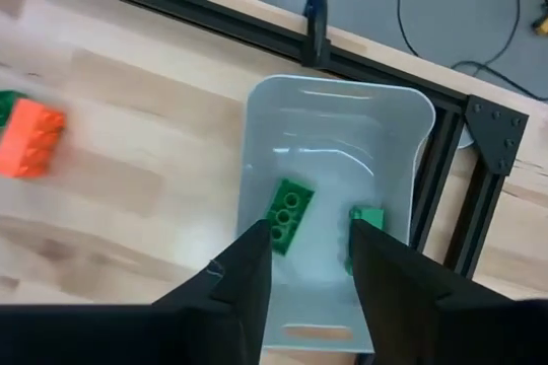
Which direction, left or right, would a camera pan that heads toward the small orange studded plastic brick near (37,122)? left
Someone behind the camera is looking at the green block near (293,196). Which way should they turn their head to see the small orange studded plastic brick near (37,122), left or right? left
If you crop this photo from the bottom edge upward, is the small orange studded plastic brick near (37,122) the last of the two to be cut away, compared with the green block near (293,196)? yes
